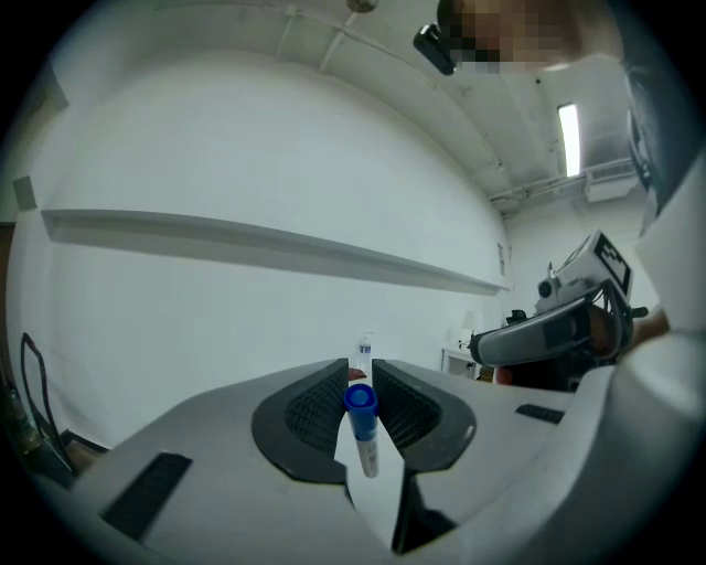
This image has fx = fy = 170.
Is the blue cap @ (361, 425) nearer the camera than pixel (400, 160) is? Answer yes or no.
Yes
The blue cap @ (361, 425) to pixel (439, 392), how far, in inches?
About 2.7 inches
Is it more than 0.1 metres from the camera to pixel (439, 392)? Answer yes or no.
No
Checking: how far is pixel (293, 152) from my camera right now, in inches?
About 25.6 inches
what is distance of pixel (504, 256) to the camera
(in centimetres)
About 238.6 centimetres
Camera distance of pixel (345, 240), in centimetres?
About 75.4 centimetres
